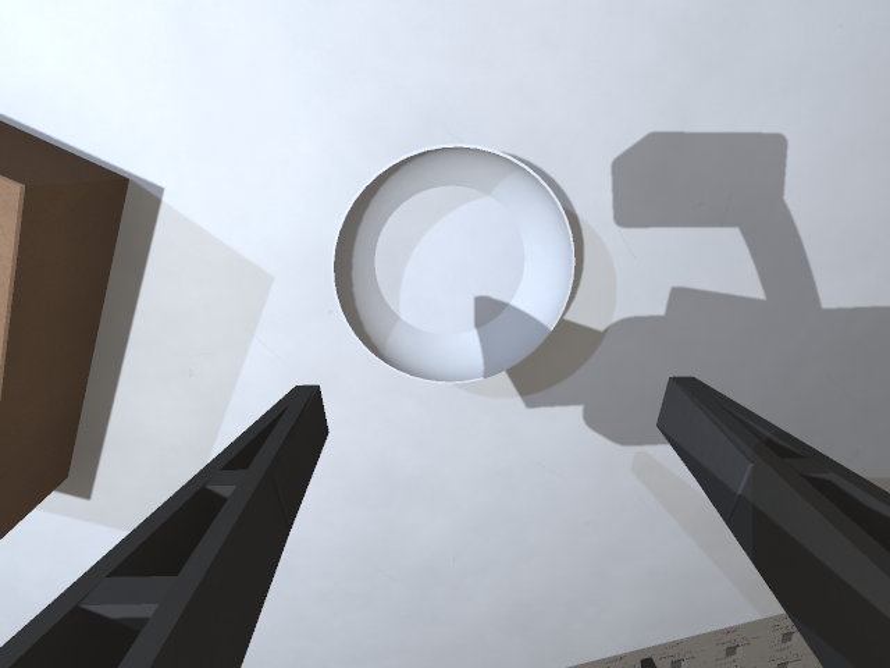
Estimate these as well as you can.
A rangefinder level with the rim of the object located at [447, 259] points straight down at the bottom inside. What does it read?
Approx. 25 mm
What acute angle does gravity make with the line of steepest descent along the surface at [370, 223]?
Approx. 47°
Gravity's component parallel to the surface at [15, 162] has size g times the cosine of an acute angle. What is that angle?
Approx. 0°
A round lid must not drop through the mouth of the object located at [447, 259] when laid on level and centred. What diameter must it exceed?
Approx. 114 mm
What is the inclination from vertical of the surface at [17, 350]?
Approx. 0°
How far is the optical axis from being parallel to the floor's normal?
Approx. 24°
